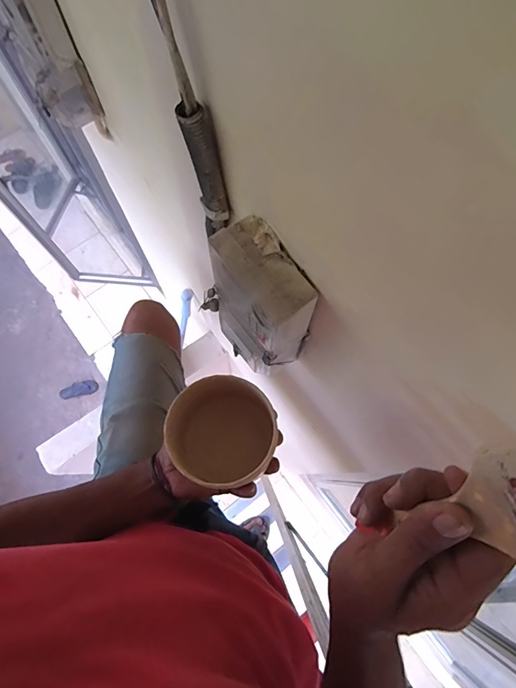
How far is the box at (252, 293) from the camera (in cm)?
45.5
